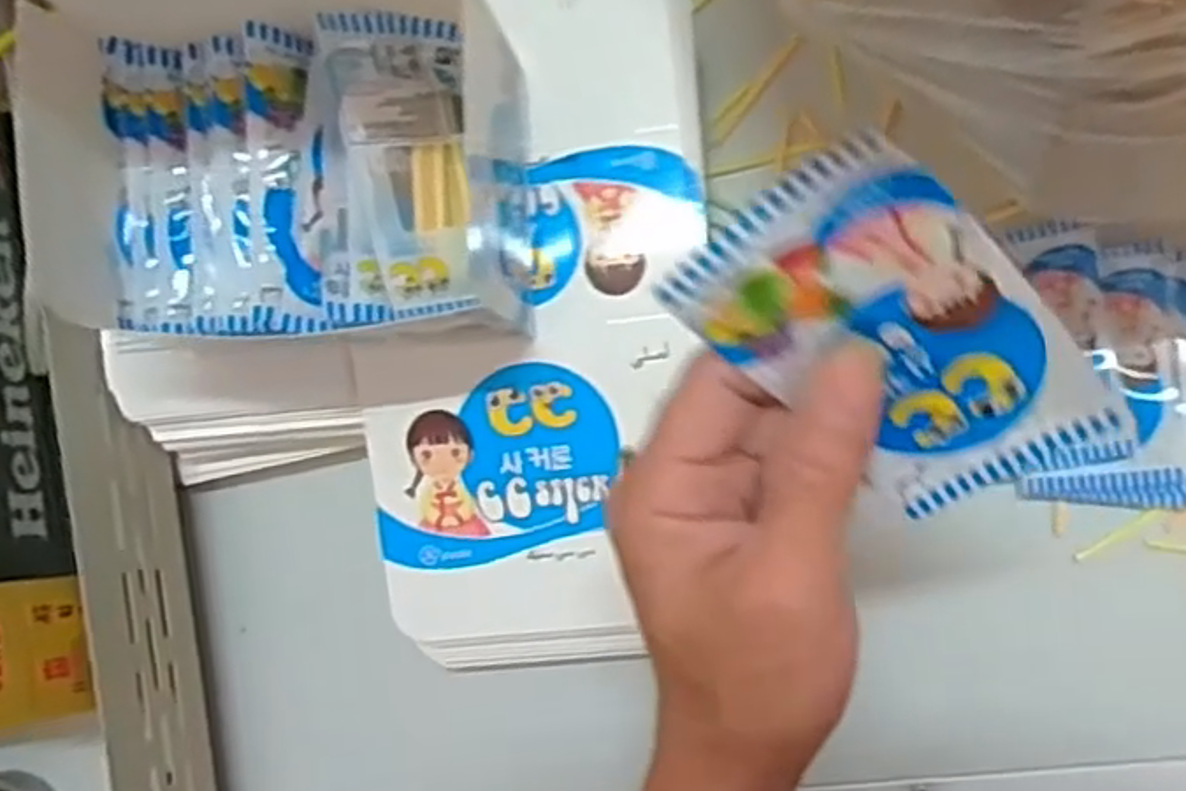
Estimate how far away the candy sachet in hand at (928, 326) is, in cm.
25.1
